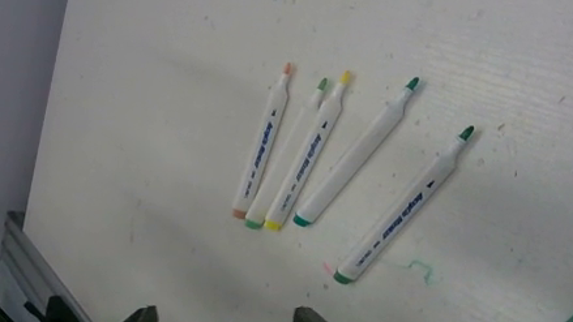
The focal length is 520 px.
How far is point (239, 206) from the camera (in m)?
0.368
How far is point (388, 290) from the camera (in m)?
0.290
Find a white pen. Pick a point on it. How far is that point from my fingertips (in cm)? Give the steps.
Where the fingertips would meet: at (224, 294), depth ~ 14.9 cm
White pen: at (409, 204), depth ~ 27.1 cm
Forward = object depth - fingertip depth = 27.1 - 14.9 = 12.2 cm
Right of the fingertips ~ 9.6 cm
Down from the fingertips ~ -3.3 cm
Distance = sqrt(forward**2 + right**2 + down**2) = sqrt(12.2**2 + 9.6**2 + (-3.3)**2) = 15.9 cm
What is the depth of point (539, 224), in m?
0.233
